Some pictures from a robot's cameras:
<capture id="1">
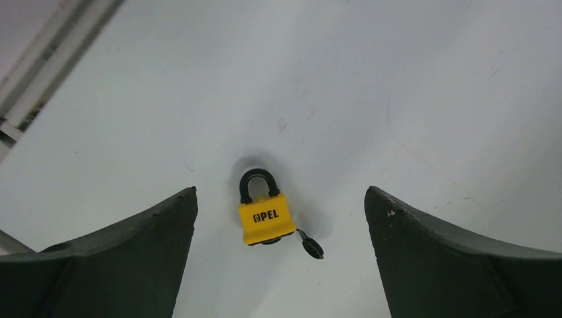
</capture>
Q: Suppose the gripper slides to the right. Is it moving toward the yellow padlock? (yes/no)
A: Yes.
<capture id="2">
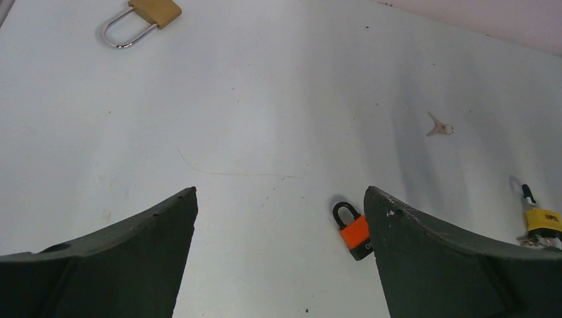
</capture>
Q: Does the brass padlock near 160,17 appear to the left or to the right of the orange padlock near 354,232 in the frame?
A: left
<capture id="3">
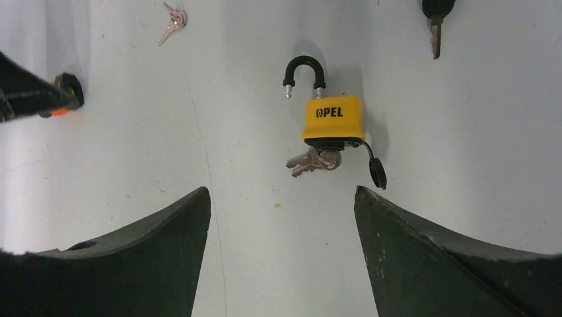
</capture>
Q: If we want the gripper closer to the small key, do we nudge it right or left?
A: right
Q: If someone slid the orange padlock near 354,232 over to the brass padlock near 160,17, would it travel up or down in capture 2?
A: up
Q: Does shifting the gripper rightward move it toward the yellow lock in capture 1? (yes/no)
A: No.
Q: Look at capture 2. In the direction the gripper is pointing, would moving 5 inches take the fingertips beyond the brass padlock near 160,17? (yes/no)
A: No.
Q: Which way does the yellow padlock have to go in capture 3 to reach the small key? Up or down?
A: up
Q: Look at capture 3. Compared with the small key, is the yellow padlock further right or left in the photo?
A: left
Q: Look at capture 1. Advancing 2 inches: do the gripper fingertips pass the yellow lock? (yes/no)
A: Yes.
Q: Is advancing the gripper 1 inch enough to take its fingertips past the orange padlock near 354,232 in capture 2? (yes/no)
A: No.
